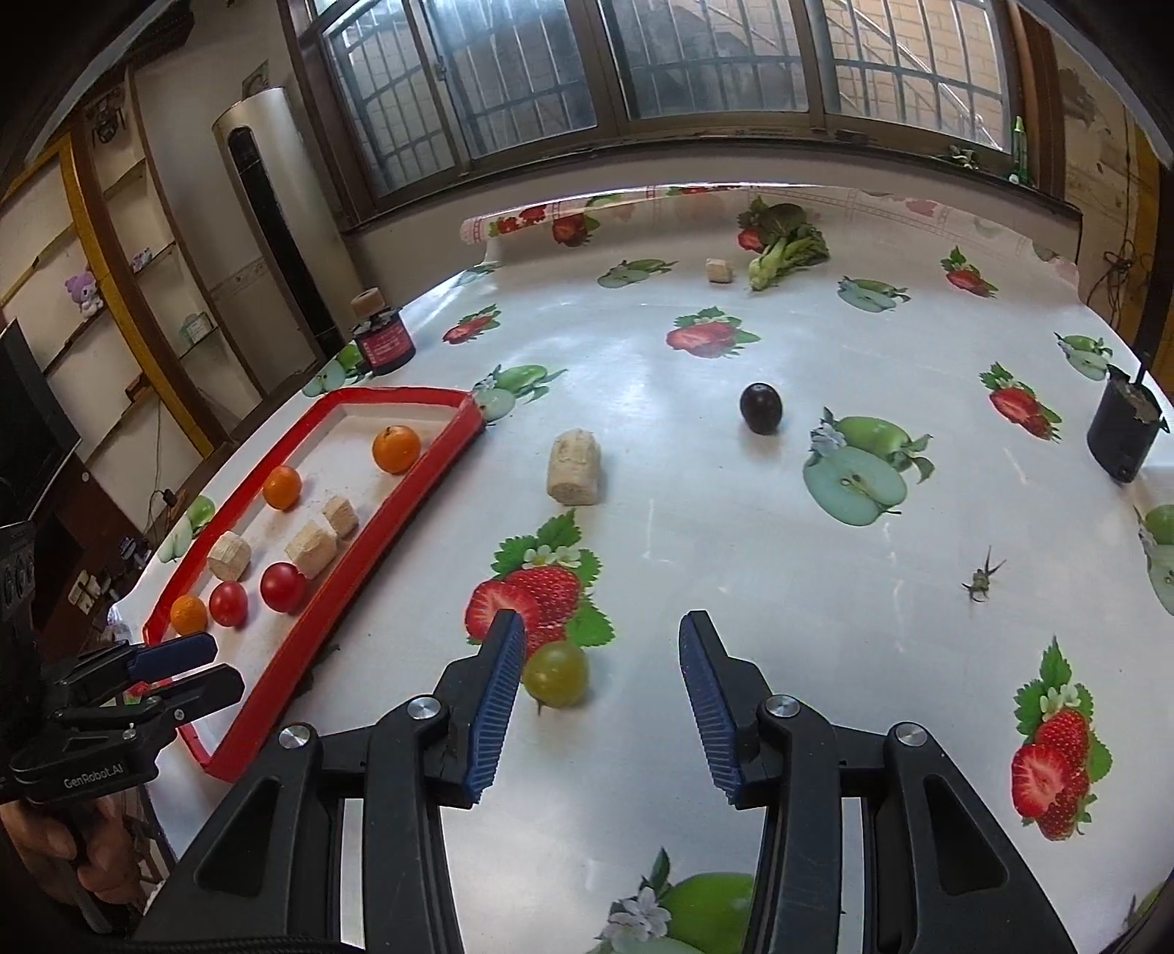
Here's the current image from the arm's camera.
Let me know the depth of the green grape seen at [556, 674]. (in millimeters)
162 millimeters
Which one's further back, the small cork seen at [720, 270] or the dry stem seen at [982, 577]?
the small cork
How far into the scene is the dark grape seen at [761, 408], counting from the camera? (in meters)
0.240 meters
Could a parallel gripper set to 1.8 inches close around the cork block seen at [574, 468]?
yes
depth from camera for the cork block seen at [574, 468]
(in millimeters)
230 millimeters
